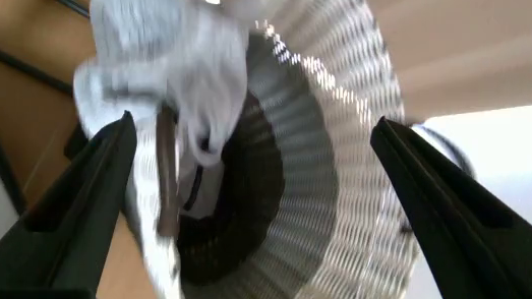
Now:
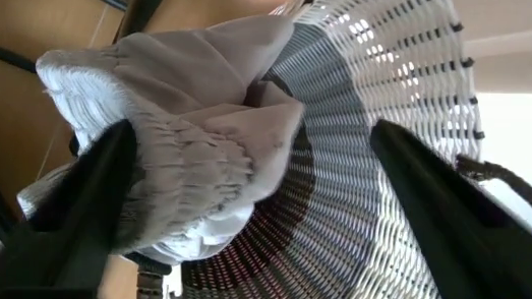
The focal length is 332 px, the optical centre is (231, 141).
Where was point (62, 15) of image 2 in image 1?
[71, 38]
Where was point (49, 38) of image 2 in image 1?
[59, 54]
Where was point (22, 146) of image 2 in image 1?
[23, 148]
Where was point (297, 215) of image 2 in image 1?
[273, 214]
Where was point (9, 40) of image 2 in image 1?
[24, 55]
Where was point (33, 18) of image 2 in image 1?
[46, 39]
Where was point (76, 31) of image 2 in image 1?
[82, 52]
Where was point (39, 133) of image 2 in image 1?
[39, 137]
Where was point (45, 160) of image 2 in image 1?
[42, 162]
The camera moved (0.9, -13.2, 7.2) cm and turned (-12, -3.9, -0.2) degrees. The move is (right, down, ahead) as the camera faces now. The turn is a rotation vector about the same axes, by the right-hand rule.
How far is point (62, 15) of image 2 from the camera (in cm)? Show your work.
Match in image 1: (71, 38)
Lens distortion: small
Corrected for the turn = (71, 38) rotated by (12, 3.9, 0.2) degrees = (85, -41)
Parallax in y = -41 − 15 = -56 px
Pixels from centre = -41 − 141 = -182 px
Depth = (focal length × move down − pixels from centre × move ahead) ÷ parallax = (332 × (-13.2) − (-182) × 7.2) ÷ (-56) = (-4382.4 − (-1310.4)) ÷ (-56) = -3072 ÷ (-56) = 54.9 cm
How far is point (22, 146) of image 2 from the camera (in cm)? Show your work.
Match in image 1: (23, 148)
Lens distortion: small
Corrected for the turn = (23, 148) rotated by (12, 3.9, 0.2) degrees = (50, 78)
Parallax in y = 78 − 146 = -68 px
Pixels from centre = 78 − 141 = -63 px
Depth = (focal length × move down − pixels from centre × move ahead) ÷ parallax = (332 × (-13.2) − (-63) × 7.2) ÷ (-68) = (-4382.4 − (-453.6)) ÷ (-68) = -3928.8 ÷ (-68) = 57.8 cm
